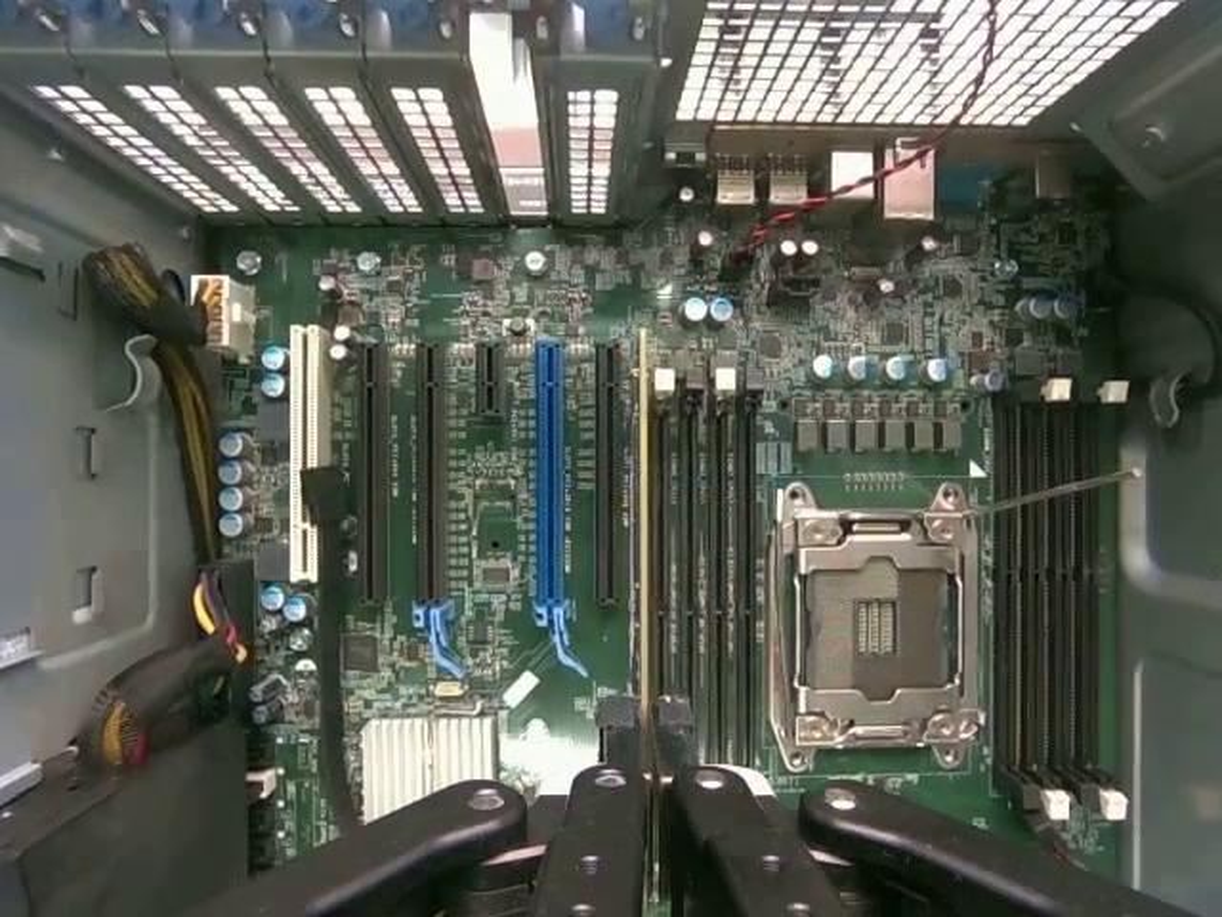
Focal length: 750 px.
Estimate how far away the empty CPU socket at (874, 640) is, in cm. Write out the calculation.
Physical span ≈ 8.4 cm
Edges: (873, 509), (876, 746)
Span in pixels = sqrt((876 - 873)^2 + (746 - 509)^2) = 237 px
Depth = focal length * physical span / span in pixels = 750 * 8.4 / 237 = 26.6 cm
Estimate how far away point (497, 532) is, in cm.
26.5
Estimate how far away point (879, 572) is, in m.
0.27
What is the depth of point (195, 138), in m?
0.20
